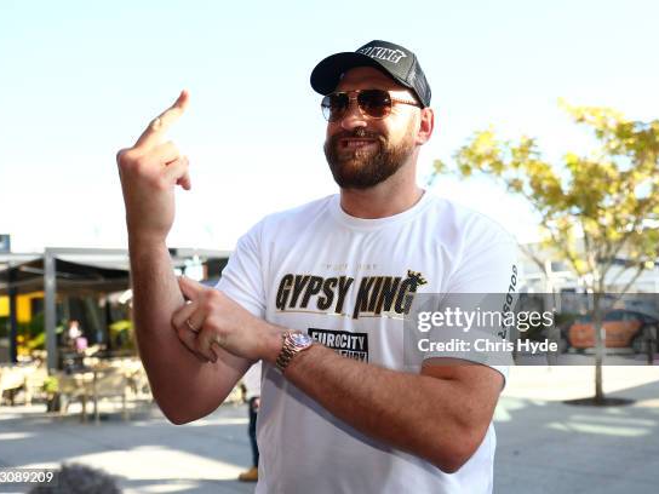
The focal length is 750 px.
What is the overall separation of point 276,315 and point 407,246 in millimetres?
342

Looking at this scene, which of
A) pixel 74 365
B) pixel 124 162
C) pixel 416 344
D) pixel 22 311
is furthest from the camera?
pixel 22 311

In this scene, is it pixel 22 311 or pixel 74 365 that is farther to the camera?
pixel 22 311

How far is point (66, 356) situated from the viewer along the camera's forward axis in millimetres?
15388

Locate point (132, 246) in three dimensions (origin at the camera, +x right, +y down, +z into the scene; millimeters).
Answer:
(-372, -1, 1426)

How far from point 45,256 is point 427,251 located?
12.6 m

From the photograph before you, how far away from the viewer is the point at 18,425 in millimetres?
11484

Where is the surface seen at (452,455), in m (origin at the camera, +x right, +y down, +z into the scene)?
(0.24, 0.40, 1.44)

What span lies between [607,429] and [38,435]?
7.68 metres

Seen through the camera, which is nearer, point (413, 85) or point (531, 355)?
point (413, 85)

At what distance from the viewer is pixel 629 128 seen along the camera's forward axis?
12009 mm

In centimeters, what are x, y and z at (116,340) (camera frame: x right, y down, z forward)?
(-584, 258, 2074)

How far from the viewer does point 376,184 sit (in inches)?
69.2

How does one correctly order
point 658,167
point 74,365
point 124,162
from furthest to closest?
1. point 74,365
2. point 658,167
3. point 124,162

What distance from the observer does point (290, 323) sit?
5.62 ft

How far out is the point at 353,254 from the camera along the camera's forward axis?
1736 millimetres

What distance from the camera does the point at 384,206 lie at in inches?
70.9

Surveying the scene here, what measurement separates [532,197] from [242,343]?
1238 cm

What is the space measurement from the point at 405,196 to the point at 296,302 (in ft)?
1.21

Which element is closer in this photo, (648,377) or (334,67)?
(334,67)

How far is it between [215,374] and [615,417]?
992 centimetres

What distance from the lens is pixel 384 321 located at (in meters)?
1.64

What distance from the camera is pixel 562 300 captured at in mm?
20159
